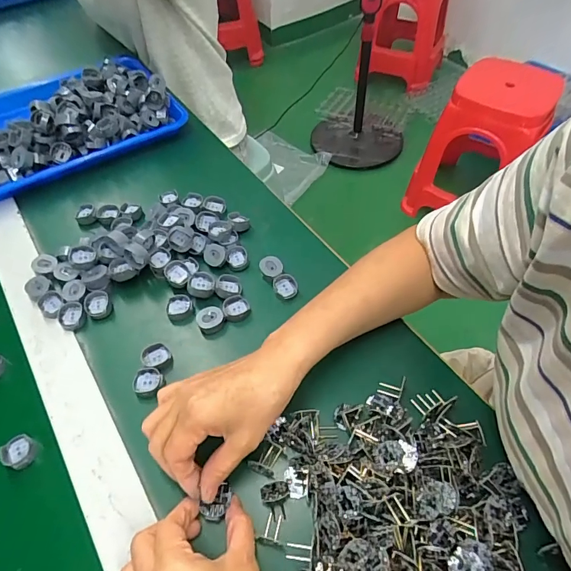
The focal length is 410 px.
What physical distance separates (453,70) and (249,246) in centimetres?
202.9

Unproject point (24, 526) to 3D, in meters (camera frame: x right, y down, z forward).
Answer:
(-0.217, 0.200, 0.341)

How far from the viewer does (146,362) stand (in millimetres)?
412

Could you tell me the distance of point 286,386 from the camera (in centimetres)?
32.3

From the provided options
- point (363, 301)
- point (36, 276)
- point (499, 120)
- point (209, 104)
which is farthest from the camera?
point (499, 120)

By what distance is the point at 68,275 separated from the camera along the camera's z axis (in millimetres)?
468

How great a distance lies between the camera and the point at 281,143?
1766mm

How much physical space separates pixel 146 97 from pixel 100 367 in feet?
1.307

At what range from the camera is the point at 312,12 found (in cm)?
234.6

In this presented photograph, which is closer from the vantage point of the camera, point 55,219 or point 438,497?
point 438,497

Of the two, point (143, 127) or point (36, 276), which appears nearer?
point (36, 276)

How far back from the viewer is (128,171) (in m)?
0.576

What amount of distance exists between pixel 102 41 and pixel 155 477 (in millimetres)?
825

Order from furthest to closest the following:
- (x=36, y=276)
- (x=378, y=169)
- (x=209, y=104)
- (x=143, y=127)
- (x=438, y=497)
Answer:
(x=378, y=169) > (x=209, y=104) > (x=143, y=127) > (x=36, y=276) > (x=438, y=497)

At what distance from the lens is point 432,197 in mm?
1437

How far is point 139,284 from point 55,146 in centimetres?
25.7

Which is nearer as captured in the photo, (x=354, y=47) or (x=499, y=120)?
(x=499, y=120)

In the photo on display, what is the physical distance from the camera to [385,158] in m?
1.697

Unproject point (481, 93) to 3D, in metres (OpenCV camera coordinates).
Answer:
(0.578, -0.567, 1.212)

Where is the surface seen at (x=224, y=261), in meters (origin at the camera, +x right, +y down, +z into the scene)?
(-0.071, -0.028, 0.477)

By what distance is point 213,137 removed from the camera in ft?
2.067

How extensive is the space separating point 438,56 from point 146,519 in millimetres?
2199

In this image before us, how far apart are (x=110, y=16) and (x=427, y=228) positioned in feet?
2.106
